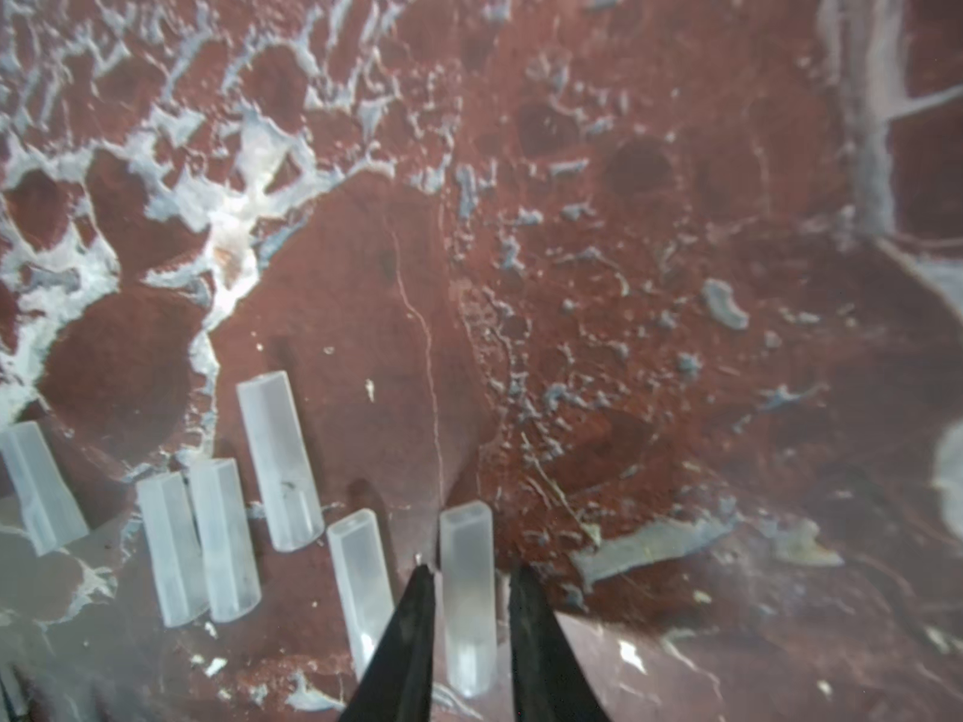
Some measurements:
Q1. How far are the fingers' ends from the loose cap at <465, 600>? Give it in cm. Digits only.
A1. 0.3

